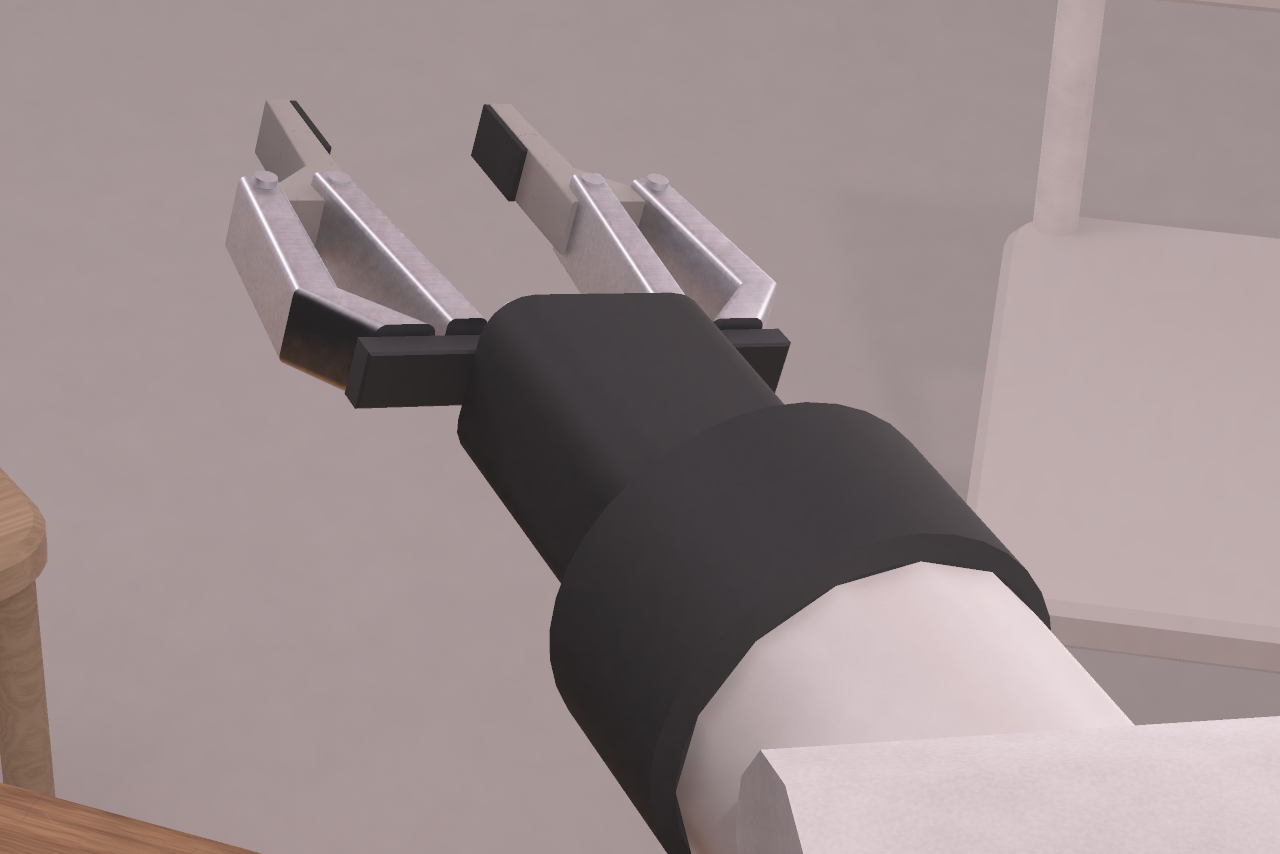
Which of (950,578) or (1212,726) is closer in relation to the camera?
(1212,726)

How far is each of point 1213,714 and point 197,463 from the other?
827 mm

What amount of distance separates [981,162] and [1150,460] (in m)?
1.257

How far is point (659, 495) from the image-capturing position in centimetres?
50.8

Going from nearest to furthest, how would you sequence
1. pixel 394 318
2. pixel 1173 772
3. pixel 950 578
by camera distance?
pixel 1173 772
pixel 950 578
pixel 394 318

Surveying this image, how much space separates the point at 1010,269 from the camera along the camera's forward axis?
6.466 ft

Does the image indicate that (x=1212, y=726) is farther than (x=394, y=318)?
No

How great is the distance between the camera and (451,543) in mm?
2497

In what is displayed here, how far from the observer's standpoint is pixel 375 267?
0.593 metres

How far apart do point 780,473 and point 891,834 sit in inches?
3.51

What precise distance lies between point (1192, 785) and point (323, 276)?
0.205 m

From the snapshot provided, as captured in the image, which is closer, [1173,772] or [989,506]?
[1173,772]

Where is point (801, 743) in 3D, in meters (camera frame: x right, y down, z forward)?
(0.024, 0.046, 0.472)

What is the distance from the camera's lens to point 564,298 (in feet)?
1.875

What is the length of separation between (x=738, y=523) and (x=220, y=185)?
8.190 feet

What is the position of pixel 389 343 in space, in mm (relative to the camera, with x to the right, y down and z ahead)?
(-44, -15, 566)

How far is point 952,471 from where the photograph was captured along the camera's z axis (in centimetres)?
260.1

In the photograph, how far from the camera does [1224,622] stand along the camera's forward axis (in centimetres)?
168.0

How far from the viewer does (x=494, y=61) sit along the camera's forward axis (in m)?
3.170

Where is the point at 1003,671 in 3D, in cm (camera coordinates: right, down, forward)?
(5.3, 3.6, 47.2)

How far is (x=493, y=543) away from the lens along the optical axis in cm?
249.9

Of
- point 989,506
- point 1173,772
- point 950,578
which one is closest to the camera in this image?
point 1173,772
